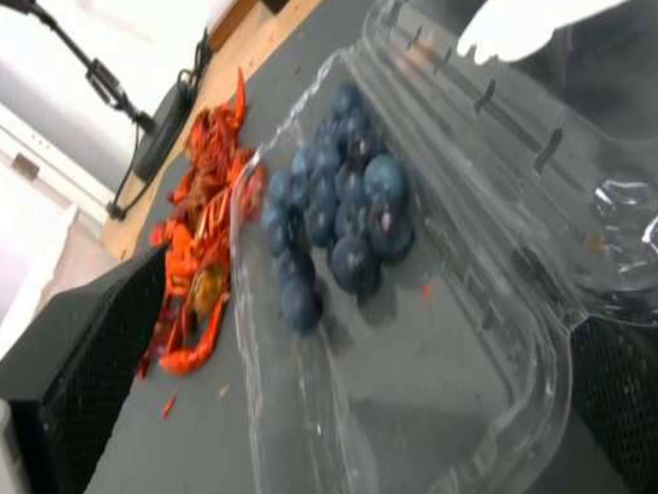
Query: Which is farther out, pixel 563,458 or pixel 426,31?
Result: Pixel 426,31.
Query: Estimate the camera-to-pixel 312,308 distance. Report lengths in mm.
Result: 200 mm.
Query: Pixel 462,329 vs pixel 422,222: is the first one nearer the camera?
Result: Yes.
